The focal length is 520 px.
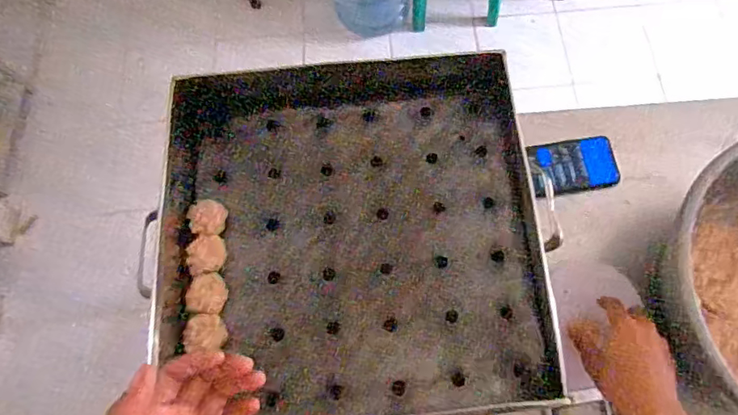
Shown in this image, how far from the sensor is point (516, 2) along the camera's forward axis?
6.092 ft

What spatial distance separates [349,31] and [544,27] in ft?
2.35

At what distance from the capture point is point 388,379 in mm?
590

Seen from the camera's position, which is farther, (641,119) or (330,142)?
(641,119)

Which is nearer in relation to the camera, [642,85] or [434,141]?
[434,141]

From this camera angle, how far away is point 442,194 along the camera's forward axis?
2.097 feet

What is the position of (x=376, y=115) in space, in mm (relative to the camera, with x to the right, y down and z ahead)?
(10, -118, 655)

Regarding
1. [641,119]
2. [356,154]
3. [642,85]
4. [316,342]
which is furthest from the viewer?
[642,85]

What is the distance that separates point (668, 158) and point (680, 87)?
1085 mm

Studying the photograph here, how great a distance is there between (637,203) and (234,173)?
0.55 meters

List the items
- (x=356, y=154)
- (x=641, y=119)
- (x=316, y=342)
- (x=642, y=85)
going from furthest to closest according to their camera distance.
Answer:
(x=642, y=85) > (x=641, y=119) > (x=356, y=154) > (x=316, y=342)

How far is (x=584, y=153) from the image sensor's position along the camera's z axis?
0.73 m

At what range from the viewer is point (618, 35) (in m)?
1.71

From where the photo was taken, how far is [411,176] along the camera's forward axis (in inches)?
25.70

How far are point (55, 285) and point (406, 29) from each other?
55.79 inches

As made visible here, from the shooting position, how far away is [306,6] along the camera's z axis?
73.28 inches

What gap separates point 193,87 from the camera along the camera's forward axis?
1.958ft

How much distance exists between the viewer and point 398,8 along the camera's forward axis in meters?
1.76

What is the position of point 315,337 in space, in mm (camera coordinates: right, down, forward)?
(-58, 146, 603)

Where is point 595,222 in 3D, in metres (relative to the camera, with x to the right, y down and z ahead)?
(0.325, 0.022, 0.712)

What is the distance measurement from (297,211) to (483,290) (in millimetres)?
243

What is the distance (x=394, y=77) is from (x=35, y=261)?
157.5 cm

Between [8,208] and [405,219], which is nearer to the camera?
[405,219]
